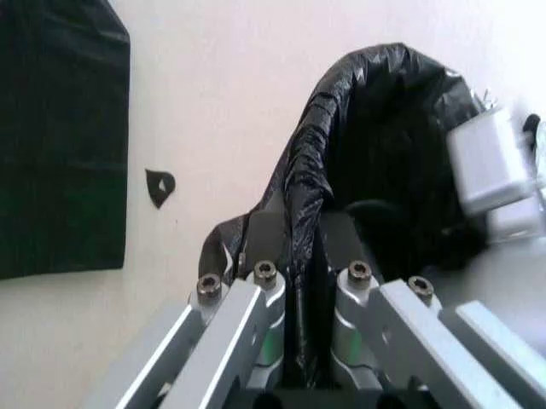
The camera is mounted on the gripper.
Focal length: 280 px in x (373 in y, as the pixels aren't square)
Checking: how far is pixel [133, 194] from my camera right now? Around 41.3 centimeters.
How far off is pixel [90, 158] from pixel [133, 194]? Around 7.9 centimeters.
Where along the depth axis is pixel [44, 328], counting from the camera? Around 38.2 centimeters.
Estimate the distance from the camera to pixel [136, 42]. Around 36.4 centimeters.
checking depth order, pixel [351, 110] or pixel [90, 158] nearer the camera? Pixel [351, 110].
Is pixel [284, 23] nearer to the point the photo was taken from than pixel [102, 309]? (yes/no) No.
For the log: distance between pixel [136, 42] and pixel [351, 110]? Around 33.6 centimeters.
